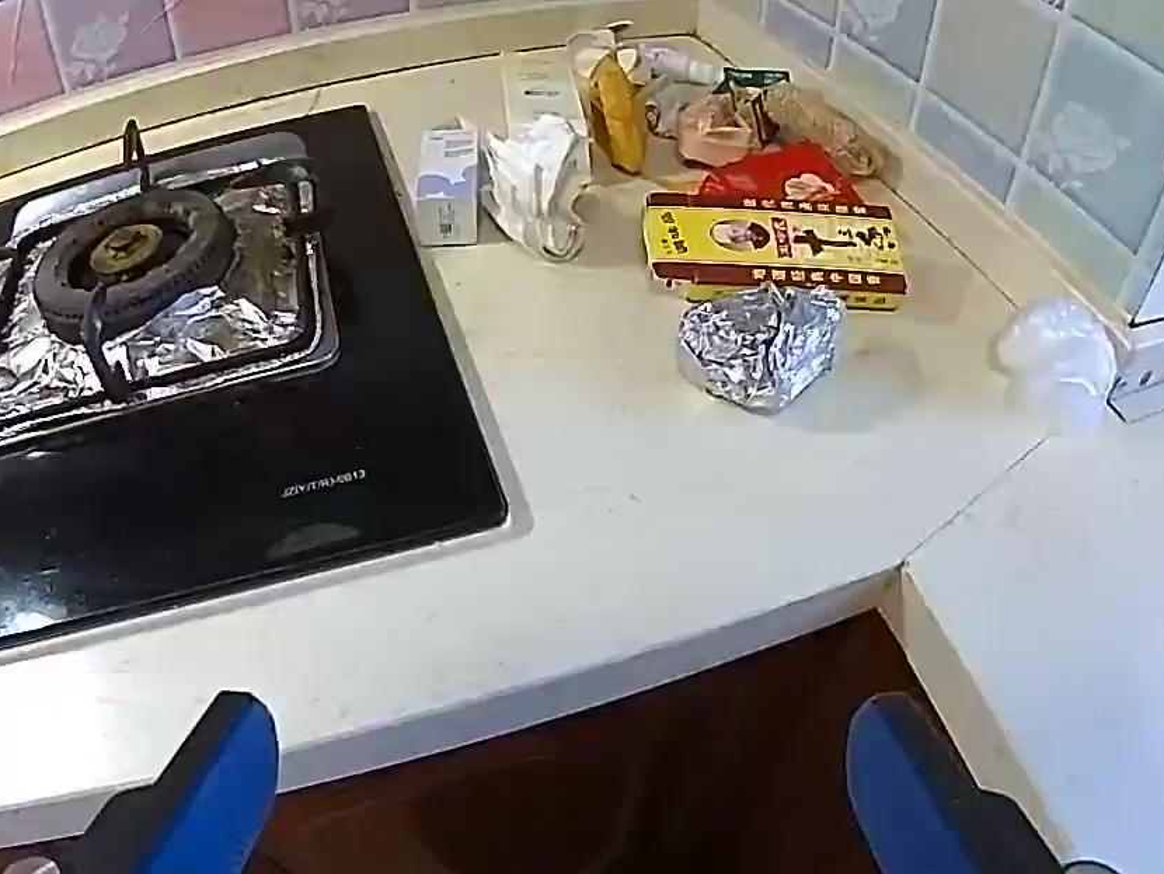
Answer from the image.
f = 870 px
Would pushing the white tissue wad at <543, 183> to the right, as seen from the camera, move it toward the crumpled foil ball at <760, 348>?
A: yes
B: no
A

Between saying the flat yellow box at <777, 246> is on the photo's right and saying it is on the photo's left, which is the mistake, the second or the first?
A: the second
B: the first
A

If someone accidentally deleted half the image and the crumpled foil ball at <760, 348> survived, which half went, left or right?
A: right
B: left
B

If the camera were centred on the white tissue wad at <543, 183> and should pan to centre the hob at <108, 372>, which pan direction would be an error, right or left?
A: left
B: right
B

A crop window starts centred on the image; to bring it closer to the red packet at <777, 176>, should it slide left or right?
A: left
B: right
B

